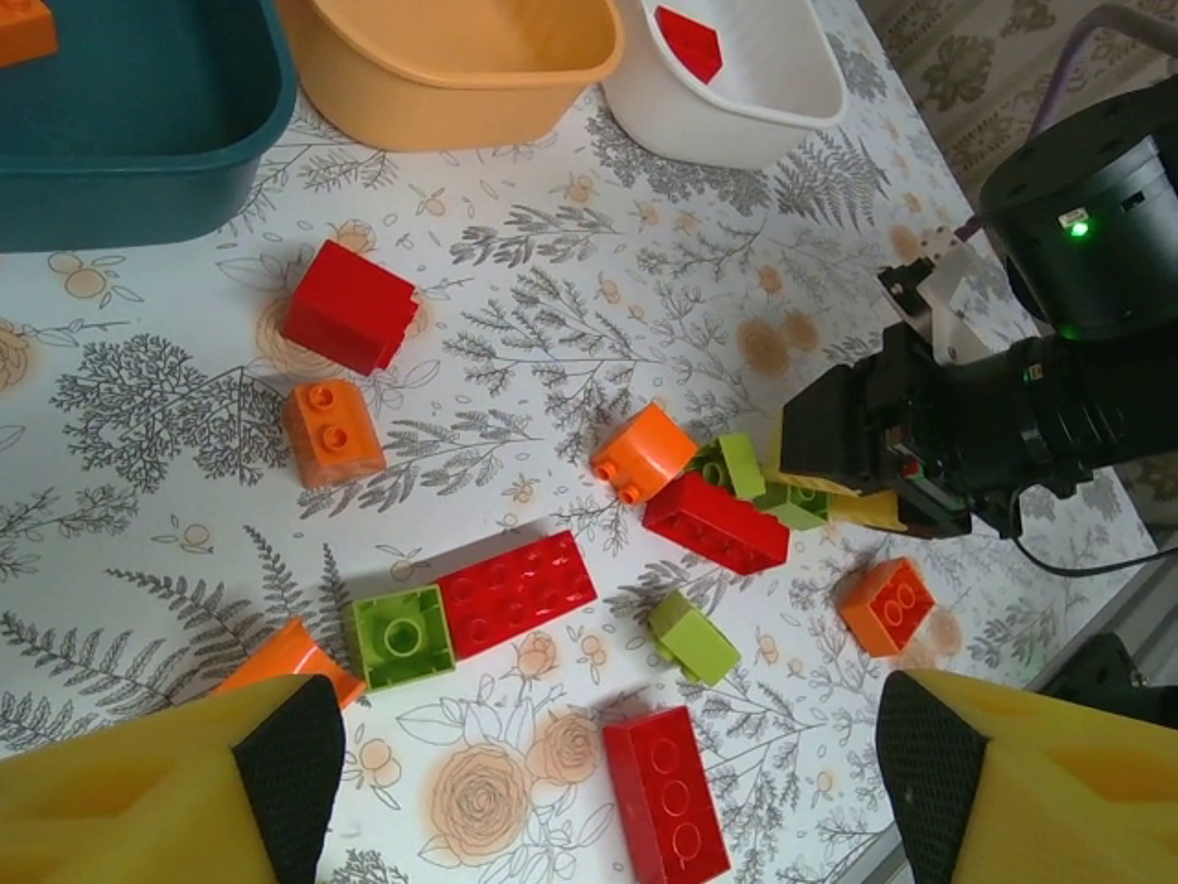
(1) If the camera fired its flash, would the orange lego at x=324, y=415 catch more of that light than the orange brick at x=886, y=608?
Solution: yes
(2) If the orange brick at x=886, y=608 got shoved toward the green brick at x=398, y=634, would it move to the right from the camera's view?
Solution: no
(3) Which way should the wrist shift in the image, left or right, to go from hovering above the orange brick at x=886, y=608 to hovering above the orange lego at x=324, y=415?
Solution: left
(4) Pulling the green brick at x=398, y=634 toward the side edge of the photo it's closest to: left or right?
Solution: left
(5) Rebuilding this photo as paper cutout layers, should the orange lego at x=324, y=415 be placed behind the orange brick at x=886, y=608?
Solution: no
